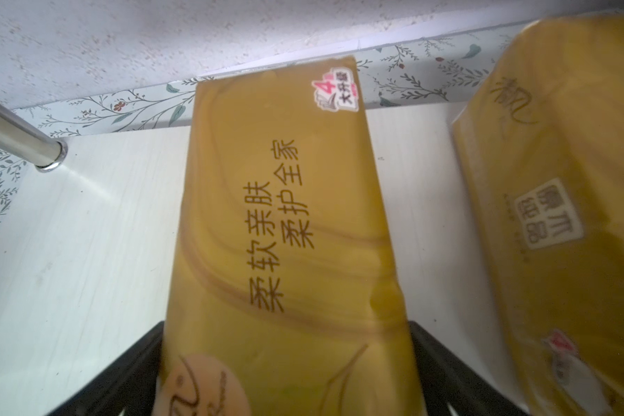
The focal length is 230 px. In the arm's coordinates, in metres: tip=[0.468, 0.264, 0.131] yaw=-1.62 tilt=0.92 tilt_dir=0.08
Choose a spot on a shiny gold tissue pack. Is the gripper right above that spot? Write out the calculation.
Shiny gold tissue pack: at (281, 215)
Going straight down, the gripper lands at: (301, 332)
Gap right in the image ≈ 0.002 m
Gap up in the image ≈ 0.037 m
Image right, in the arm's axes = (cos(yaw), sin(yaw)) = (cos(-1.62), sin(-1.62)) = (-0.049, -0.999)
Image up, in the arm's axes = (-sin(yaw), cos(yaw)) = (0.999, -0.049)
Move = gap right · image right + gap up · image up = 0.002 · (-0.049, -0.999) + 0.037 · (0.999, -0.049) = (0.037, -0.004) m
New position = tip + move = (0.468, 0.264) + (0.037, -0.004) = (0.505, 0.260) m
Distance to move = √(0.037² + (-0.004)²) = 0.037 m
Lined up (within 0.02 m)? 0.037 ≥ 0.02, so no
